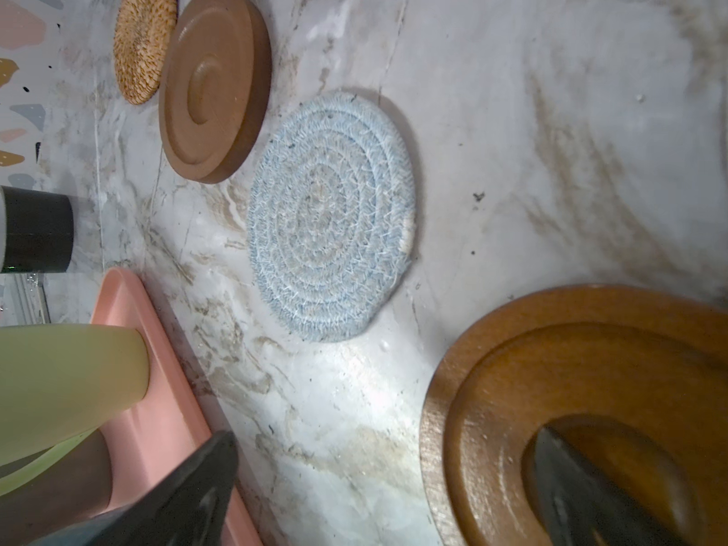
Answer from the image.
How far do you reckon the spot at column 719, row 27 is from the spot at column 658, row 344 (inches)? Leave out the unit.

3.0

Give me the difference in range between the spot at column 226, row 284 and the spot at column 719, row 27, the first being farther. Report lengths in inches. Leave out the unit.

5.1

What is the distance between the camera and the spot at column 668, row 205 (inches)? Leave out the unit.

3.1

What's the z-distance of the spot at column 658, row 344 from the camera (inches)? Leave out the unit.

2.9

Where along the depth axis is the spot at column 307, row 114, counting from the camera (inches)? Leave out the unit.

5.8

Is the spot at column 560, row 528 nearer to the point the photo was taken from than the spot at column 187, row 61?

Yes.

